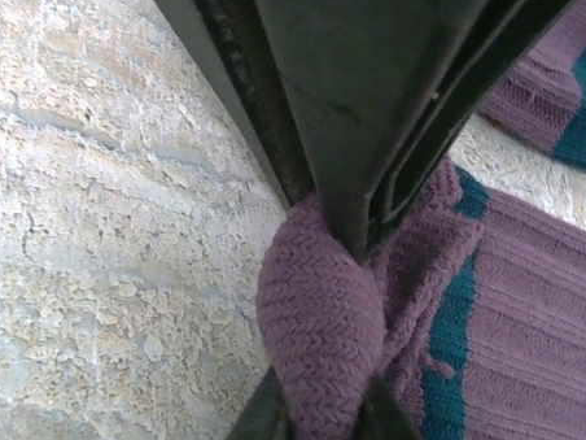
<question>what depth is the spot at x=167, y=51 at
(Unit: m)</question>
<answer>0.123 m.</answer>
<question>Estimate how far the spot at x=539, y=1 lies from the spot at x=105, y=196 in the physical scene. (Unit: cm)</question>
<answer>It comes to 8.6 cm.</answer>
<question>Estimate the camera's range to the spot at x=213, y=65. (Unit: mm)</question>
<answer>Roughly 65 mm.</answer>
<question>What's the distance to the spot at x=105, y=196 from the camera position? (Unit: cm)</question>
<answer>I'd say 10.5 cm.</answer>
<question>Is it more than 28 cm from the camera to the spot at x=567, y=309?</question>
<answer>no</answer>
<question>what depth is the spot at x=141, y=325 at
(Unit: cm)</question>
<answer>9.9 cm, roughly.</answer>
